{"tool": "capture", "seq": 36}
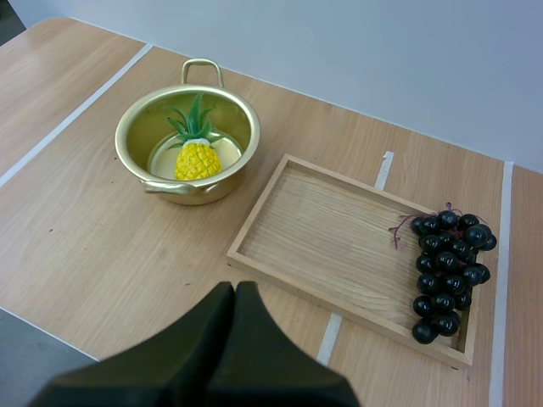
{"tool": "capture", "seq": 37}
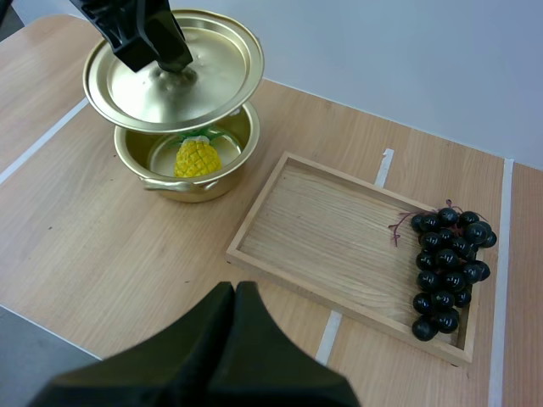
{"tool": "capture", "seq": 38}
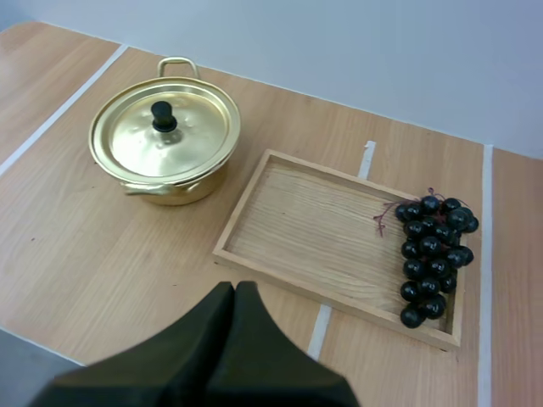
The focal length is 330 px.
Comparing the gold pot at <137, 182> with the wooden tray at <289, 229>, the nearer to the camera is the gold pot.
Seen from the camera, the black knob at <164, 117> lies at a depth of 35.6 cm.
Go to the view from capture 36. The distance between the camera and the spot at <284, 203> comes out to 41.0 cm.
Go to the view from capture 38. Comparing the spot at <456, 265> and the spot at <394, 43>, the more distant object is the spot at <394, 43>.
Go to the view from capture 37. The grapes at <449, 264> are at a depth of 32.1 cm.
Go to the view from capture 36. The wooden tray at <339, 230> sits 39.4 cm from the camera.
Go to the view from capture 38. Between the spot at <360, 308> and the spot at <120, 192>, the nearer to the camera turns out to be the spot at <360, 308>.
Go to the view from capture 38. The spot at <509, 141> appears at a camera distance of 46.3 cm.
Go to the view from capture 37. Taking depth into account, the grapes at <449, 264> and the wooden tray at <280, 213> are 18.9 cm apart.
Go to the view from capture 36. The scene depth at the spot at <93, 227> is 39.0 cm.
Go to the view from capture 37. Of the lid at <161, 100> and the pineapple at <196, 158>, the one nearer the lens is the lid.
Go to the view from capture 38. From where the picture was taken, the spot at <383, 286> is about 35.6 cm away.
